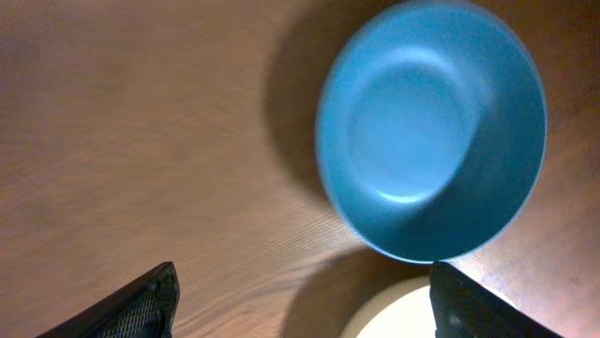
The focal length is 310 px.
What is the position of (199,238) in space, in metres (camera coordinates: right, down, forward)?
(-0.081, 0.058, 0.252)

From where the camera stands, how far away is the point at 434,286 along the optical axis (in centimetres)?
9.1

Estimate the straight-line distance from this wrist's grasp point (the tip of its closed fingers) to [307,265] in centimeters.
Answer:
18.8

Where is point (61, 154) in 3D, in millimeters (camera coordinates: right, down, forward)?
(-177, -10, 225)

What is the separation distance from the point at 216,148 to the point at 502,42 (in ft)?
0.822

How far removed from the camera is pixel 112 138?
0.761ft

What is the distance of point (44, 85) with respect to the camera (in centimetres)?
22.0

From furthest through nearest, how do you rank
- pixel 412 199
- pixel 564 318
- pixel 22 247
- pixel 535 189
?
1. pixel 564 318
2. pixel 535 189
3. pixel 412 199
4. pixel 22 247

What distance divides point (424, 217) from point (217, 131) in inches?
7.96

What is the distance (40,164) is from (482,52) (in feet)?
1.197

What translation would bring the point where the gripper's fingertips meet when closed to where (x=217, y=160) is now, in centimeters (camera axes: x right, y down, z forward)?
(-6.6, -4.1, 15.5)

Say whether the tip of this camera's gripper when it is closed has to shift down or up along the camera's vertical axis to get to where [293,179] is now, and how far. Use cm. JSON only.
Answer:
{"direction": "up", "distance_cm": 2.5}

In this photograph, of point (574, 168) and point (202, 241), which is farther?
point (574, 168)

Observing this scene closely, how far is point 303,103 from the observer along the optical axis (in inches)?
10.31

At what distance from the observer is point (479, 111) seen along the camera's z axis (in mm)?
287

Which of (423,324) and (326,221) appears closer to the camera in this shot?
(326,221)

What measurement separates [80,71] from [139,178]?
8.9 cm

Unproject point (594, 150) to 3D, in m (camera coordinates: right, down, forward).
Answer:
(0.332, -0.019, 0.337)

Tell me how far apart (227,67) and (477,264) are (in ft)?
1.032

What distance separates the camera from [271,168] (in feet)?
0.855

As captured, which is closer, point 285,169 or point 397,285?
point 285,169

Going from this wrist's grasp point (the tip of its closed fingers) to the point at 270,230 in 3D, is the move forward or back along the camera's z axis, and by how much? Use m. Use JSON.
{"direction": "forward", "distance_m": 0.170}

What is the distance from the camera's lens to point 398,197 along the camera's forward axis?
0.936 ft

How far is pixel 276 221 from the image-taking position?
0.871 ft

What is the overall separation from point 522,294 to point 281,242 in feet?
0.924

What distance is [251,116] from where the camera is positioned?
0.254 m

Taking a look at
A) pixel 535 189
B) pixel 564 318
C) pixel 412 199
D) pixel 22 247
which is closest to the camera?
pixel 22 247
